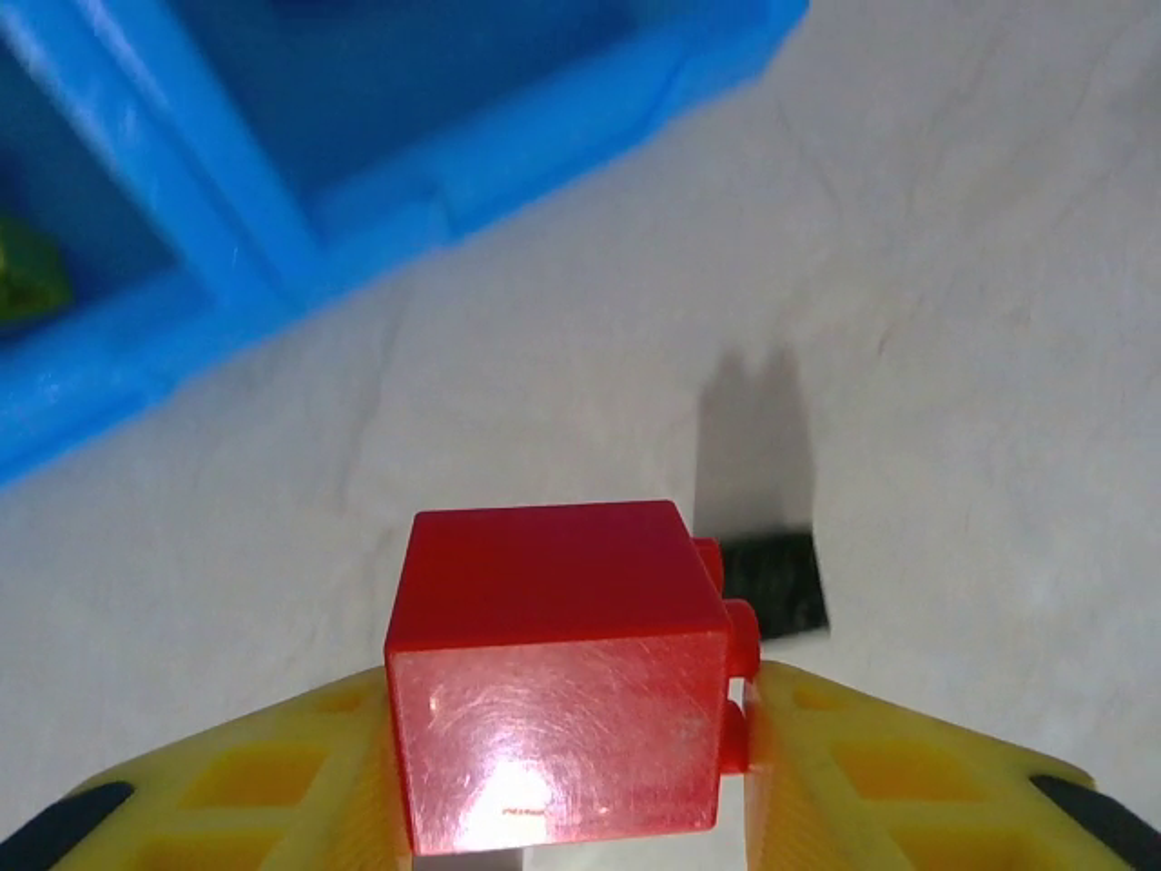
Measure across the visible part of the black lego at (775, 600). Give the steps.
Actual size ≈ 3.0 cm
Edges: (762, 534), (783, 637)
Size in the image = √((783 - 762)² + (637 - 534)²) = 105 px
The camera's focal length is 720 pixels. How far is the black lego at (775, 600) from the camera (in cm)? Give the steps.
Depth = focal length · actual size / size in the image = 720 · 3.0 / 105 = 20.6 cm
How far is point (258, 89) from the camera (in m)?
0.216
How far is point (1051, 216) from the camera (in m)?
0.252
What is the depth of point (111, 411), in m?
0.180
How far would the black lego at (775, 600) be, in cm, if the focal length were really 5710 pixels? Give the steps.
Depth = focal length · actual size / size in the image = 5710 · 3.0 / 105 = 163.1 cm
